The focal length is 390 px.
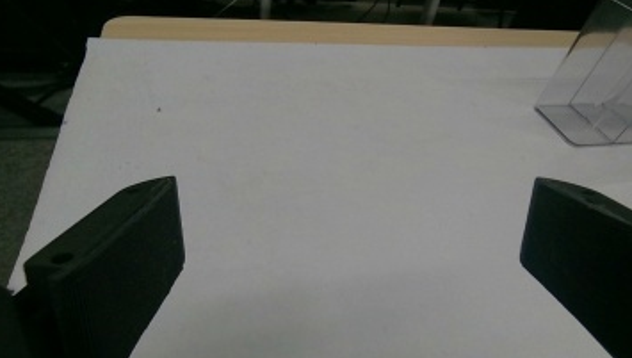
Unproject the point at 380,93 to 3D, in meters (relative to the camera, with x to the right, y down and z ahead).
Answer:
(0.056, -0.074, 0.337)

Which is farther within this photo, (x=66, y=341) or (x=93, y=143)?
(x=93, y=143)

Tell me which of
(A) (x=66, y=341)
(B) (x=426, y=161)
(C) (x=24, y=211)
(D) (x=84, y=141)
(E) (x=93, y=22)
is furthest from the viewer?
(E) (x=93, y=22)

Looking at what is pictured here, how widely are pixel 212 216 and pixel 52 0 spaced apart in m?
1.333

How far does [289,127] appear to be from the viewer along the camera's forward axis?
0.941 feet

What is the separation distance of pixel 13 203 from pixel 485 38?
1.169 metres

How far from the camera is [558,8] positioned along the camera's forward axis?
4.050 feet

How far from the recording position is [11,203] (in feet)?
3.372

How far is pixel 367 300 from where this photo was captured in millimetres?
195

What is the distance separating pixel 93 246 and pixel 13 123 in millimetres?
1493

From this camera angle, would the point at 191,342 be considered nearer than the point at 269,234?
Yes

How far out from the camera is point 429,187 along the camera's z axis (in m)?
0.260

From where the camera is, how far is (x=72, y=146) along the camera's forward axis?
0.803ft

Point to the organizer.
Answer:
(631, 75)

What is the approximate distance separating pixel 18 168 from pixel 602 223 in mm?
1372

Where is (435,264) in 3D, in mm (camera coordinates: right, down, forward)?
(68, 49, 216)

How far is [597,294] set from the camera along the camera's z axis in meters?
0.080

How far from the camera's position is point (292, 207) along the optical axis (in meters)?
0.233
